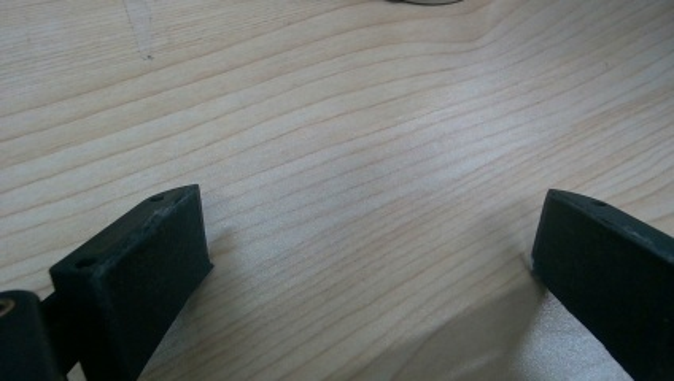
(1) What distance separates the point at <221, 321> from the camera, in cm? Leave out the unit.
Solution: 9.3
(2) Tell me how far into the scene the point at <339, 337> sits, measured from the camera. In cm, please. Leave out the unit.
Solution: 9.1
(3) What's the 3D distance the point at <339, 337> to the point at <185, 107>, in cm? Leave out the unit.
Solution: 9.2
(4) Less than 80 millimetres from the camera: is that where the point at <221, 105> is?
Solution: No.
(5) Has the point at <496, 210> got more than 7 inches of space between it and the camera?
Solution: No.
